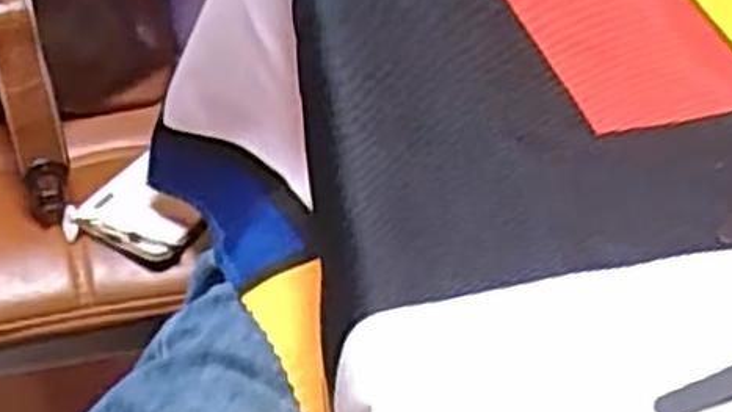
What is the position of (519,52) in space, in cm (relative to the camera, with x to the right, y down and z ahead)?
(6.5, -6.6, 49.2)

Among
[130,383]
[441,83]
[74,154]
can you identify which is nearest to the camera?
[441,83]

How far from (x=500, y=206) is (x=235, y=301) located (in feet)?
0.68

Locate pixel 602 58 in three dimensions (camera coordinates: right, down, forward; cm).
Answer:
(10.0, -6.3, 49.2)

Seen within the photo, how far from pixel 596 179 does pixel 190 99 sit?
1.078 feet

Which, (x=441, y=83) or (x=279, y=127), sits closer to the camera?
(x=441, y=83)

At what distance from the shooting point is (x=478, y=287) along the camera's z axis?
398 mm

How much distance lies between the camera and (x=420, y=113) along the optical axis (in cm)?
45.2

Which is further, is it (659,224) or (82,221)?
(82,221)

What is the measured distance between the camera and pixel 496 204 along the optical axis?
0.43 m

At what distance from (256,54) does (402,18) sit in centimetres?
18.0

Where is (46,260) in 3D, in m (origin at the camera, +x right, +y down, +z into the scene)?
(-0.225, 0.039, 0.787)

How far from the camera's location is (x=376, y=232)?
410mm

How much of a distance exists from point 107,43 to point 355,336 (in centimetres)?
56.3

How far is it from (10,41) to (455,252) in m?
0.44

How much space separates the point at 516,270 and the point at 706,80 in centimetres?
14.1

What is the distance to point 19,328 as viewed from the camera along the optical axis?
76.2 cm

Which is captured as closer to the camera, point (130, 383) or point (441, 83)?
point (441, 83)

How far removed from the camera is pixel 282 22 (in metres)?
0.61

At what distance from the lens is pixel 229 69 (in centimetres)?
67.0

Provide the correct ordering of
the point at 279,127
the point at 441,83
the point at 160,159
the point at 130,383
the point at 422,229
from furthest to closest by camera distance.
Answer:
the point at 160,159
the point at 279,127
the point at 130,383
the point at 441,83
the point at 422,229

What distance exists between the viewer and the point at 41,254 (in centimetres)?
78.6

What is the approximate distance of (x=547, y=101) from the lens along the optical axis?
0.47m
